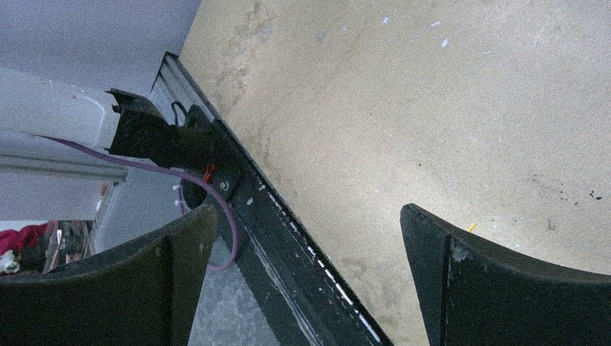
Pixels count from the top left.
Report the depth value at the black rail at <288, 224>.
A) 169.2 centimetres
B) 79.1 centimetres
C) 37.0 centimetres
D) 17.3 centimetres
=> C
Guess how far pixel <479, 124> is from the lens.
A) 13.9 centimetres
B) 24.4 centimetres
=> B
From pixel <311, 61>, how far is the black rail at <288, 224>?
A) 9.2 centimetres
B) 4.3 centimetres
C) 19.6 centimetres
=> C
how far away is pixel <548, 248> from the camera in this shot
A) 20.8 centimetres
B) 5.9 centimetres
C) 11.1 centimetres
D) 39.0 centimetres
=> A
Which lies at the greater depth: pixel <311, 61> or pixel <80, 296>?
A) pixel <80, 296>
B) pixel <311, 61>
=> B
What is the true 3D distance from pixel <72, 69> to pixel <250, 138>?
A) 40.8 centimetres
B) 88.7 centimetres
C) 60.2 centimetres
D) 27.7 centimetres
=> A
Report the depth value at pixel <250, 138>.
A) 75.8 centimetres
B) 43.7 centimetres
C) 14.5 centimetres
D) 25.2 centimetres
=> B
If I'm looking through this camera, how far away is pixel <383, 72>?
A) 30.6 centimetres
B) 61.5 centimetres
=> A
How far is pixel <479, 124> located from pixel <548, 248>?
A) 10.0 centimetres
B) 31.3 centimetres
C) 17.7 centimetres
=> A
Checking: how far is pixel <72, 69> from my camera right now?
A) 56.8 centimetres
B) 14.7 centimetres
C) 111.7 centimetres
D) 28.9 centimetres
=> A
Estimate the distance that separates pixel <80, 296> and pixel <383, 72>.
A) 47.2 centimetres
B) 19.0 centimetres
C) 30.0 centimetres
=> C
